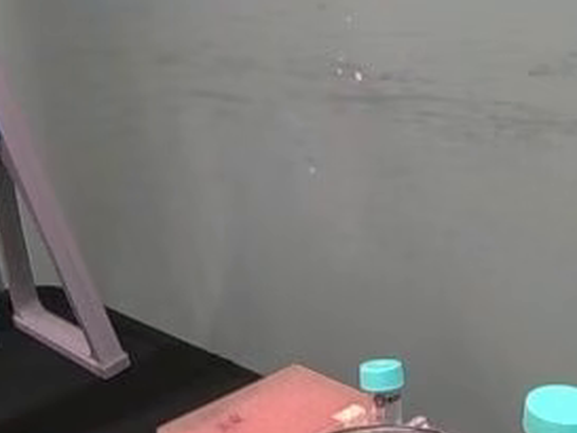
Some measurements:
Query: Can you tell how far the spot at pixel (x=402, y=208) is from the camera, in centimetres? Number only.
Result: 88.8
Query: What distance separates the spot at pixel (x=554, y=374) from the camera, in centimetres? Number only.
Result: 79.7
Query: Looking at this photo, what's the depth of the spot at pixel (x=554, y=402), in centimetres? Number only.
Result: 36.3
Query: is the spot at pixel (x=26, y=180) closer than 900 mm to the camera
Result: Yep
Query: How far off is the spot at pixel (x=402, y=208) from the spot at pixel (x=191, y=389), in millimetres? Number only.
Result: 338
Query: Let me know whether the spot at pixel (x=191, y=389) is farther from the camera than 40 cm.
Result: Yep
